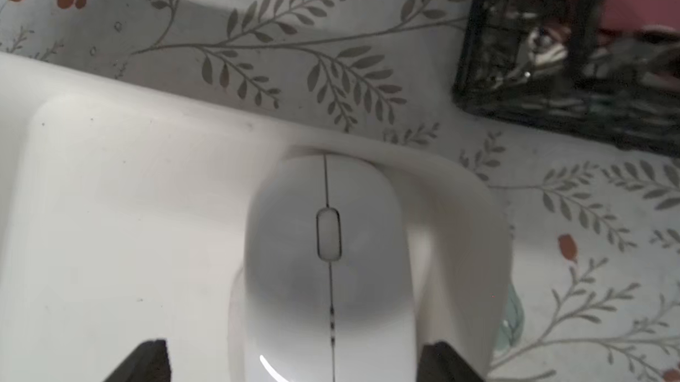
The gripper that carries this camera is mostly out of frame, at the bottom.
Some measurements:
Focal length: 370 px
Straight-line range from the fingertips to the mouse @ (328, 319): 2.1 cm.
